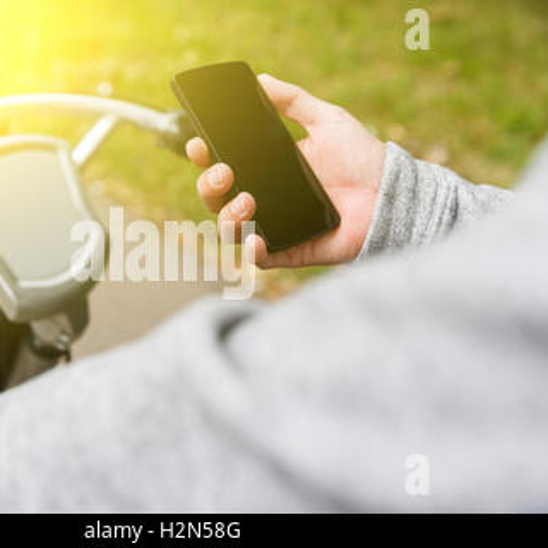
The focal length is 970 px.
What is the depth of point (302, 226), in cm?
73.8
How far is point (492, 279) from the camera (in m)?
0.40
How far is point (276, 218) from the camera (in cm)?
72.7
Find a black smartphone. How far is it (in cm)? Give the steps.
Pixel: (256, 151)
Endpoints: (201, 67), (312, 237)
Size in the image = √((312 − 201)² + (237 − 67)²) = 203 px
True size ≈ 15.2 cm
Distance from the camera = focal length × true size / size in the image = 970 × 15.2 / 203 = 72.6 cm
